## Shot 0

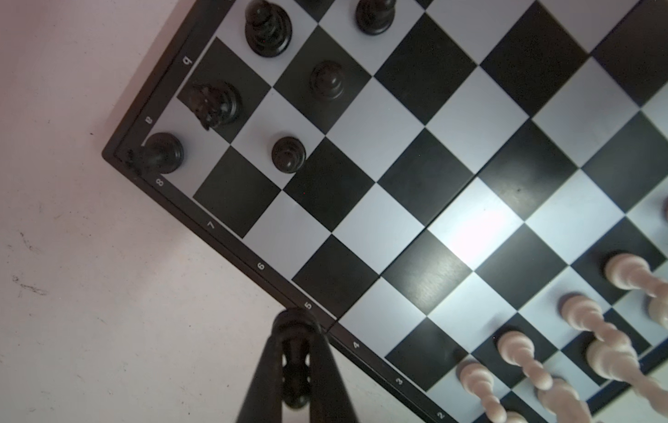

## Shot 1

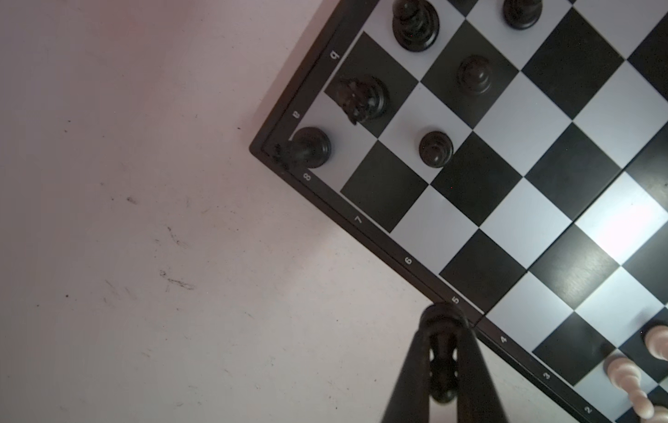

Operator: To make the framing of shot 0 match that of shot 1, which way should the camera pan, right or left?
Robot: left
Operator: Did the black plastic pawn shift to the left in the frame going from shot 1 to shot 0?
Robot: yes
